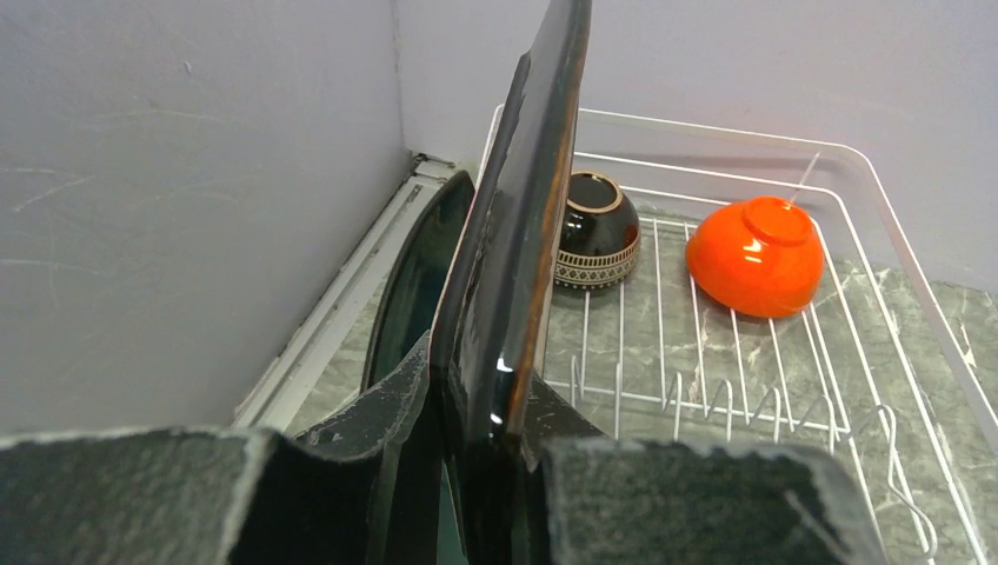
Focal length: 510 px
Width across the orange bowl seen at column 756, row 256, please.
Answer: 4.0 inches
What distance separates the dark brown bowl seen at column 598, row 230 from the dark teal plate seen at column 406, row 294?
Answer: 9.2 inches
The orange bowl seen at column 756, row 256 is how far from the camera?
Answer: 15.5 inches
What depth does the camera see the dark teal plate seen at column 406, row 294 at?
Answer: 7.9 inches
Depth estimate for the dark brown bowl seen at column 598, row 230, please.
Answer: 15.8 inches
